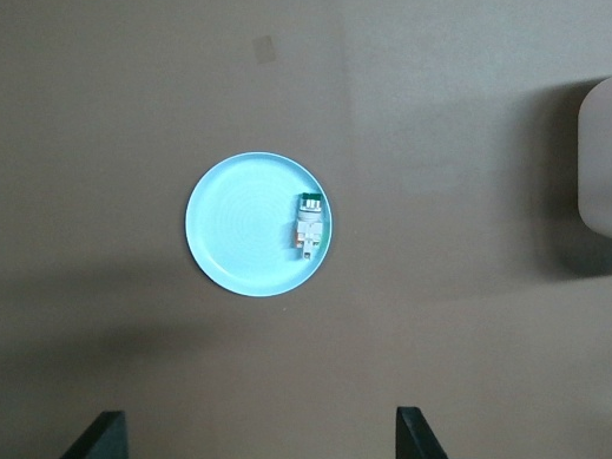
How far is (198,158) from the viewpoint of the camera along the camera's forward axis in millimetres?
574

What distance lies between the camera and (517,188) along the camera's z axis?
601mm

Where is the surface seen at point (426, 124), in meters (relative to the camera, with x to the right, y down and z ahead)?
(0.150, -0.131, 0.582)

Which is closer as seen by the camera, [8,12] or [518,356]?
[8,12]

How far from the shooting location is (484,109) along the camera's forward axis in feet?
1.911

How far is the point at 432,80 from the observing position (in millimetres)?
573

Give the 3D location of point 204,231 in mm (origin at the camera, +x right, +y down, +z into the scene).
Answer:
(-131, 3, 586)

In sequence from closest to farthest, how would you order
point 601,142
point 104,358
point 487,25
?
point 601,142 → point 487,25 → point 104,358

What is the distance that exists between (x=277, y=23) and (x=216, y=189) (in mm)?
213

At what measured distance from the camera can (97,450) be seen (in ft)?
0.406

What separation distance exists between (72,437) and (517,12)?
814 millimetres

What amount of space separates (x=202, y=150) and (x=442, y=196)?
1.027 feet

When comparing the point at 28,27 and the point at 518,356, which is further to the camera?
the point at 518,356

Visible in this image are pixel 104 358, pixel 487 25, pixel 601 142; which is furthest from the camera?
pixel 104 358

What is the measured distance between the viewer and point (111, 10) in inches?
21.26

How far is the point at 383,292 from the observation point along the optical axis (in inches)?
24.23

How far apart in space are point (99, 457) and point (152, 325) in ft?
1.670

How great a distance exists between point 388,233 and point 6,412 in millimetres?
587

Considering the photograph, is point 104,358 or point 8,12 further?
point 104,358

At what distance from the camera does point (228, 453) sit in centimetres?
64.4

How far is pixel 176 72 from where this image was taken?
21.88 inches

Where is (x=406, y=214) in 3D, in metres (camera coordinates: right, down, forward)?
(0.130, -0.020, 0.599)

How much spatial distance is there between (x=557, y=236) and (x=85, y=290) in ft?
2.073
